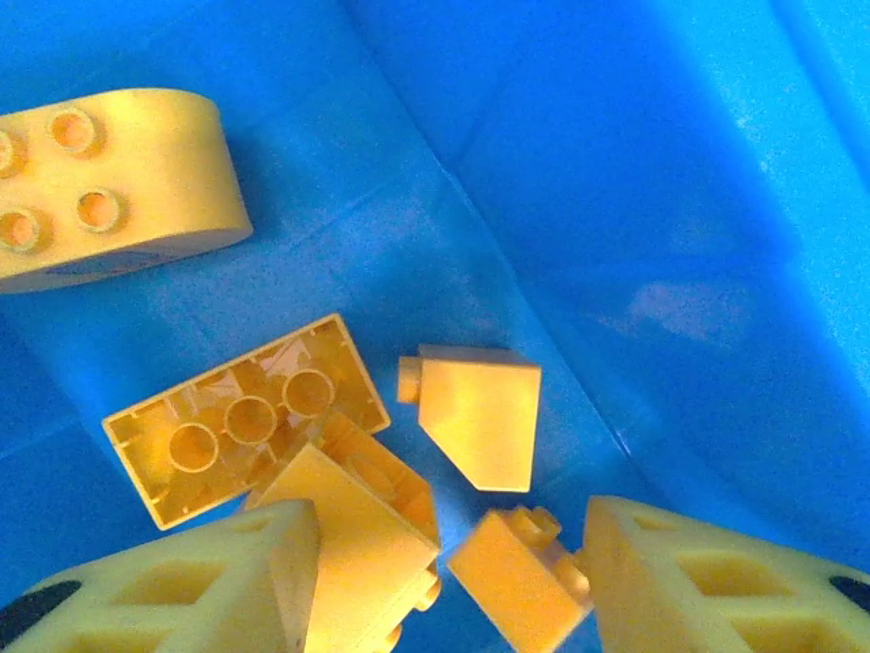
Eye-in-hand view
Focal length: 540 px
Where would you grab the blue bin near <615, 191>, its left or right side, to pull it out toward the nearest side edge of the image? Right.
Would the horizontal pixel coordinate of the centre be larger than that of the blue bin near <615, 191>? No.
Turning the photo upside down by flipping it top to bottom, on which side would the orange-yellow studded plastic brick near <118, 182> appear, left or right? Left.
